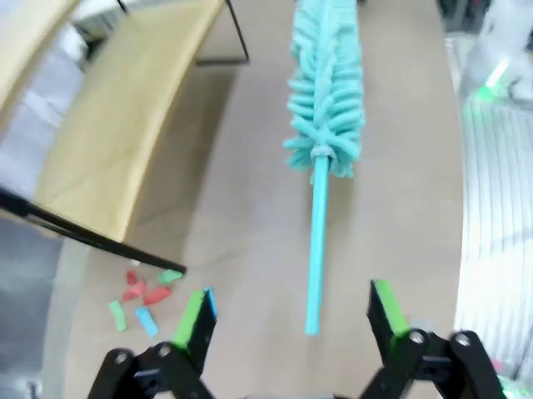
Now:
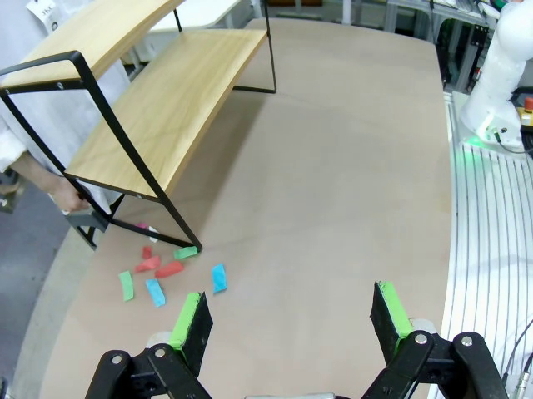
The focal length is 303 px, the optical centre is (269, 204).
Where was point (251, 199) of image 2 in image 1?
[232, 204]
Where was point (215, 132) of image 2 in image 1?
[185, 123]
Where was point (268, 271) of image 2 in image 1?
[260, 290]
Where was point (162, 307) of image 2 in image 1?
[156, 335]
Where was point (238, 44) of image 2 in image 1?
[190, 19]
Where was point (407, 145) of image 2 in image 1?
[411, 118]
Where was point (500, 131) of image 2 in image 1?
[512, 84]
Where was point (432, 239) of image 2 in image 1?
[443, 236]
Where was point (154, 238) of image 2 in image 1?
[136, 261]
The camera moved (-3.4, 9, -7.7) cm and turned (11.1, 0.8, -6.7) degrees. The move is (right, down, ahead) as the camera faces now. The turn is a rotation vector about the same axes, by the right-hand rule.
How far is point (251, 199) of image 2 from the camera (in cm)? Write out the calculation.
Same point in image 1: (232, 204)
Lens distortion: small
Without the rotation = (232, 204) rotated by (-11.1, -0.8, 6.7) degrees = (224, 259)
Parallax in y = 259 - 199 = 60 px
Pixels from centre = 259 - 204 = 55 px
Depth = (focal length × move down - pixels from centre × move ahead) / parallax = (303 × 9 - 55 × (-7.7)) / 60 = (2727 - (-423.5)) / 60 = 3150.5 / 60 = 52.5 cm
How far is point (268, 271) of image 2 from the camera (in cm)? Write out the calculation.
Same point in image 1: (260, 290)
Lens distortion: small
Without the rotation = (260, 290) rotated by (-11.1, -0.8, 6.7) degrees = (240, 356)
Parallax in y = 356 - 271 = 85 px
Pixels from centre = 356 - 204 = 152 px
Depth = (focal length × move down - pixels from centre × move ahead) / parallax = (303 × 9 - 152 × (-7.7)) / 85 = (2727 - (-1170.4)) / 85 = 3897.4 / 85 = 45.9 cm
